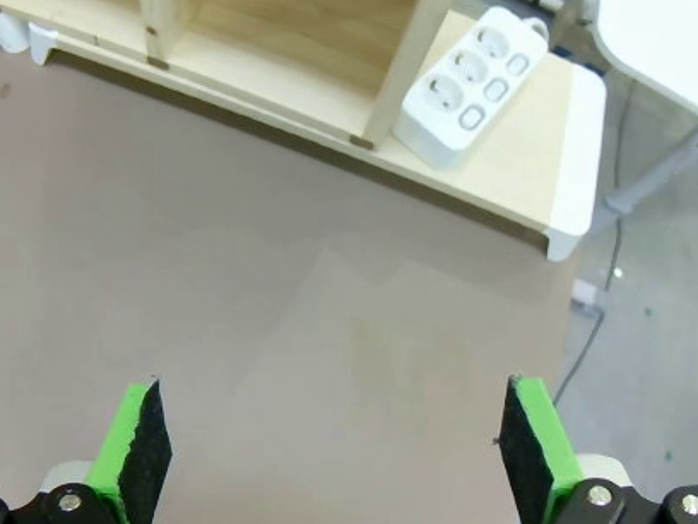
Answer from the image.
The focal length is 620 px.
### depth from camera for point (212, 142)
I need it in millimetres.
I'd estimate 555 millimeters.

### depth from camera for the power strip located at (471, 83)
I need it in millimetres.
I'd estimate 525 millimeters.

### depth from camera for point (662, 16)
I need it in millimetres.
I'd estimate 766 millimeters.

